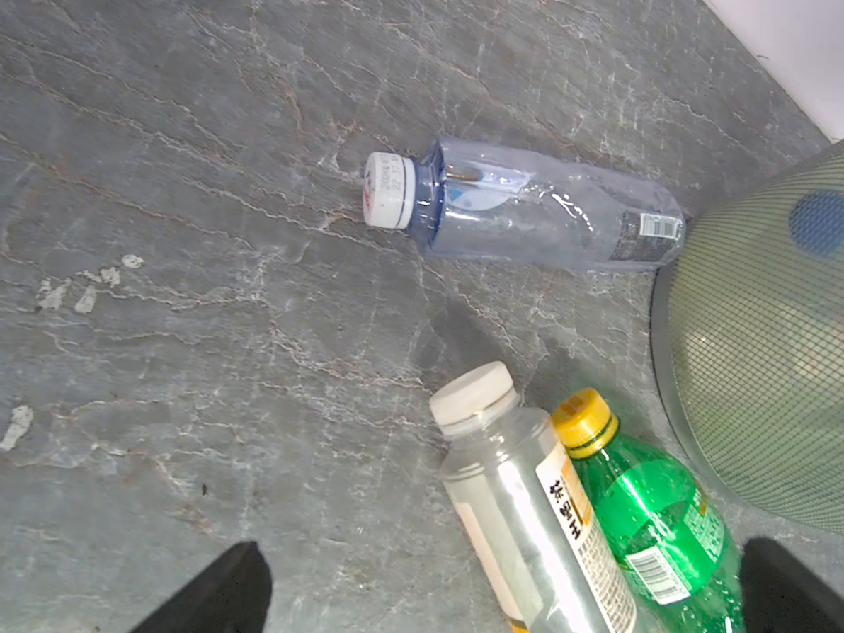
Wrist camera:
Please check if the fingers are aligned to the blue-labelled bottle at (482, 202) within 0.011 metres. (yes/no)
No
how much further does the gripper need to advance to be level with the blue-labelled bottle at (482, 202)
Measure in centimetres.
15.7
